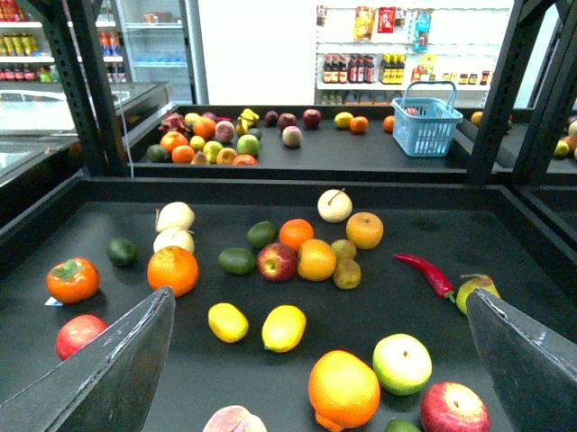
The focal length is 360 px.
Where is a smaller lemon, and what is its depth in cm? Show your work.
Pixel: (228, 320)
Edges: (211, 307), (242, 338)
Span in pixels = √((242 - 211)² + (338 - 307)²) = 44 px
Physical span ≈ 7.7 cm
Distance from the camera = focal length × physical span / span in pixels = 360 × 7.7 / 44 = 63.0 cm
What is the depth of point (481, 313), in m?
0.092
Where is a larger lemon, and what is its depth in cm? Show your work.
Pixel: (283, 328)
Edges: (275, 352), (291, 305)
Span in pixels = √((291 - 275)² + (352 - 305)²) = 50 px
Physical span ≈ 8.1 cm
Distance from the camera = focal length × physical span / span in pixels = 360 × 8.1 / 50 = 58.3 cm
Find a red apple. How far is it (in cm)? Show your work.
Pixel: (454, 409)
Edges: (420, 406), (485, 406)
Span in pixels = 485 - 420 = 65 px
Physical span ≈ 7.8 cm
Distance from the camera = focal length × physical span / span in pixels = 360 × 7.8 / 65 = 43.2 cm
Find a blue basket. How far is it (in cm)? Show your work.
Pixel: (427, 125)
Edges: (395, 119), (462, 119)
Span in pixels = 462 - 395 = 67 px
Physical span ≈ 25.0 cm
Distance from the camera = focal length × physical span / span in pixels = 360 × 25.0 / 67 = 134.3 cm
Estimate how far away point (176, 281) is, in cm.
66.7
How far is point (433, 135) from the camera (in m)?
1.322
